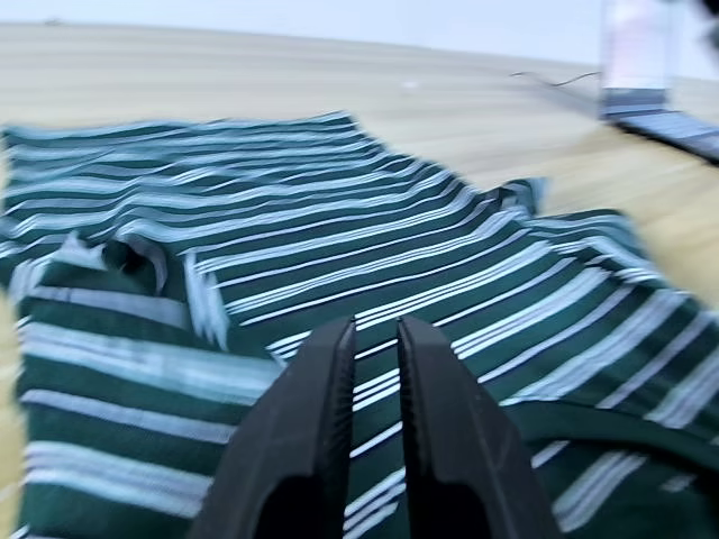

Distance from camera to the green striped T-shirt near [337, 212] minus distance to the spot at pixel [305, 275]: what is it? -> 4.9cm
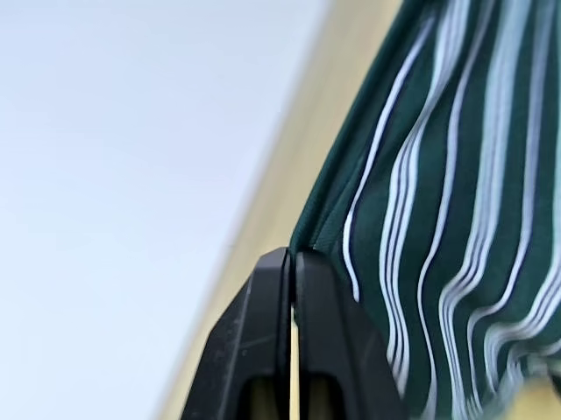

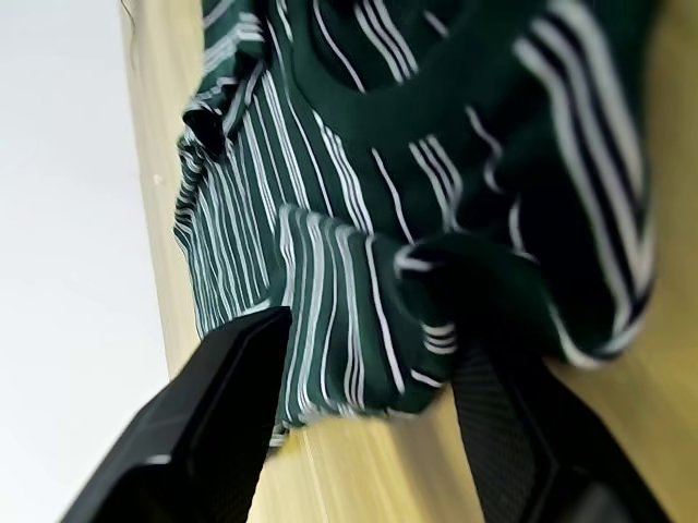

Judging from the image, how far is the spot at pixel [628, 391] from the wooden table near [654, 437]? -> 0.9cm
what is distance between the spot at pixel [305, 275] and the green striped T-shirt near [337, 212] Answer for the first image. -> 6.9cm
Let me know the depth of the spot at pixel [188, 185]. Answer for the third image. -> 30.5cm
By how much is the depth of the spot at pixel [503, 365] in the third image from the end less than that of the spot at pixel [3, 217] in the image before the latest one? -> 30.2cm
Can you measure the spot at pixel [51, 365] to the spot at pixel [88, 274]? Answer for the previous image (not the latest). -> 20.9cm
